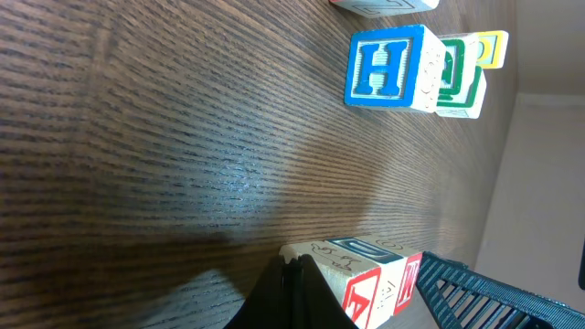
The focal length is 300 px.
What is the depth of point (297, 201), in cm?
11.7
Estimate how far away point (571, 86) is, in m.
0.658
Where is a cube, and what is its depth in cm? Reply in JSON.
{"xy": [397, 55], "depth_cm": 11.1}
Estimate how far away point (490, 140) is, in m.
0.502
